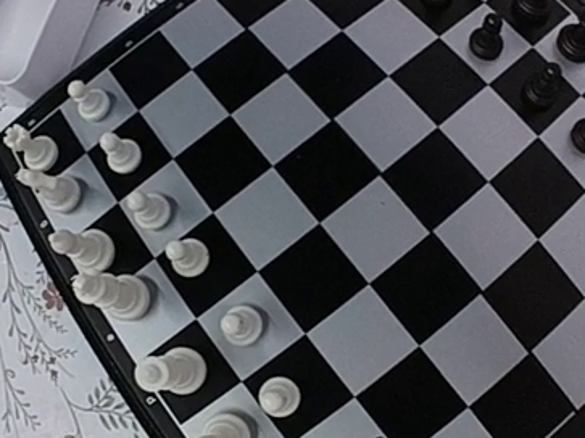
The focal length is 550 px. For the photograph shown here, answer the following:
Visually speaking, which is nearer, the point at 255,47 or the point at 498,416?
the point at 498,416

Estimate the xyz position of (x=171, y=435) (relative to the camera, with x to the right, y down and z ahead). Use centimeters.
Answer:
(-4.8, 8.8, 20.8)

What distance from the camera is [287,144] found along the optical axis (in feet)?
0.755

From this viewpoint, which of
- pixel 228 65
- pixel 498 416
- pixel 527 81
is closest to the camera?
pixel 498 416

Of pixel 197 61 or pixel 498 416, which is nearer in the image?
pixel 498 416

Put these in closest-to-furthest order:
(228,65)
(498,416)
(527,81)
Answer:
1. (498,416)
2. (527,81)
3. (228,65)

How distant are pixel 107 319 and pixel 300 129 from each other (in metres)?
0.116

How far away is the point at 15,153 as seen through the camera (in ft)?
0.811

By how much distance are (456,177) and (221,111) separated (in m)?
0.105

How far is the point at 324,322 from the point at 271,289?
0.082 feet

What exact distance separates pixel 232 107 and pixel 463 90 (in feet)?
0.332

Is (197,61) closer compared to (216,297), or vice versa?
(216,297)

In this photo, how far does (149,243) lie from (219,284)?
0.036 m

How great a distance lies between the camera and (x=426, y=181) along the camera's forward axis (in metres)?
0.219

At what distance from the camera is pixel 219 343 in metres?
0.215

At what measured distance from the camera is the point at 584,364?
0.638 feet

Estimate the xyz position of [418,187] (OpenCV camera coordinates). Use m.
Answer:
(0.051, -0.012, 0.219)

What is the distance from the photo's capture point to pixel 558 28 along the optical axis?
8.94 inches

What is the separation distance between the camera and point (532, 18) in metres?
0.227

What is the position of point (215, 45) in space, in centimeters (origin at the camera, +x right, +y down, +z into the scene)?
(-3.6, -8.1, 24.7)

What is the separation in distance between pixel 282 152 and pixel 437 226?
0.232 ft

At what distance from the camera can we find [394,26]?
0.779ft

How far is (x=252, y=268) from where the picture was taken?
0.220 m
